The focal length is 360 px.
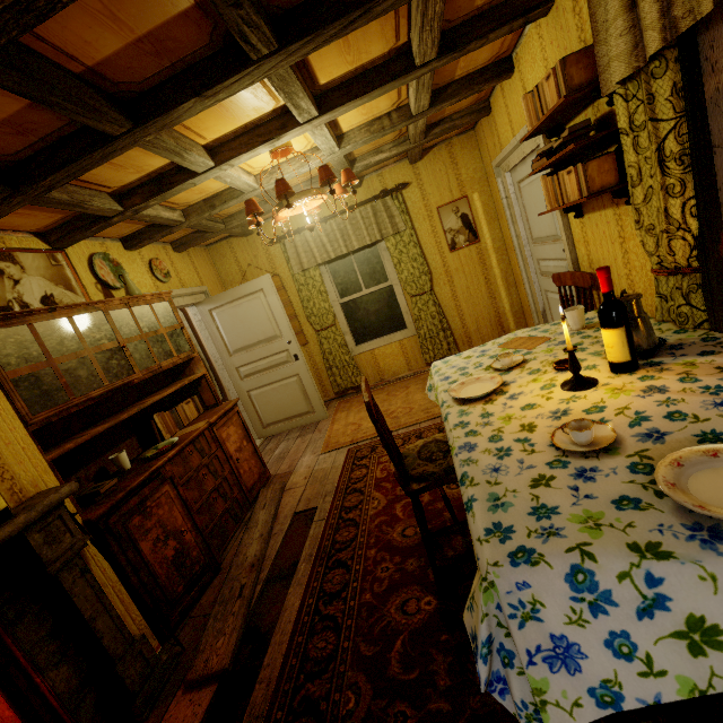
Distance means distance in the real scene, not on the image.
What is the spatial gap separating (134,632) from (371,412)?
6.45ft

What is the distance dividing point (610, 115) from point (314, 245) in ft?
12.1

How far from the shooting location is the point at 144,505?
2369 millimetres

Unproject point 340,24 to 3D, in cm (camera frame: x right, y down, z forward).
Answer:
(-10, -161, 172)

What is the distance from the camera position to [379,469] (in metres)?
3.30

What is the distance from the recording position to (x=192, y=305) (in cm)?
487

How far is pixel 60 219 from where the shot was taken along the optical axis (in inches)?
114

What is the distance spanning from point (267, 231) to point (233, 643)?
484 centimetres

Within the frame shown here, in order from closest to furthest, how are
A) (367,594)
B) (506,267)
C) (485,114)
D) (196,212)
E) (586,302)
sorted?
(367,594) → (586,302) → (196,212) → (485,114) → (506,267)

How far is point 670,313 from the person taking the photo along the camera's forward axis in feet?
6.27

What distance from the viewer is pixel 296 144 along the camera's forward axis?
3158mm

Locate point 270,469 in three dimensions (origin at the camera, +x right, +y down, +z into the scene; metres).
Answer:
(-1.06, 1.25, 4.20)

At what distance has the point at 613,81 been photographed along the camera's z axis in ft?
5.22

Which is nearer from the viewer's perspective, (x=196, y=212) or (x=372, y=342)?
(x=196, y=212)

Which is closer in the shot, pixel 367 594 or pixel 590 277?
pixel 367 594

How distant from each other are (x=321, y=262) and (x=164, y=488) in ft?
11.7

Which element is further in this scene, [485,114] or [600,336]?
[485,114]

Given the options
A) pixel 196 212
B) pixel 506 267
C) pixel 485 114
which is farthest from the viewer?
pixel 506 267

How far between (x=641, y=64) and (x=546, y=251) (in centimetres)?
244

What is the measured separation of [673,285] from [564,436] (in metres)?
1.21

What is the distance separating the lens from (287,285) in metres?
5.48

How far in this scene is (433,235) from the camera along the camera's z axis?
5.06m

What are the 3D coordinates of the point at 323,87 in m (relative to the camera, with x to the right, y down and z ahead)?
(-0.26, -1.85, 2.45)
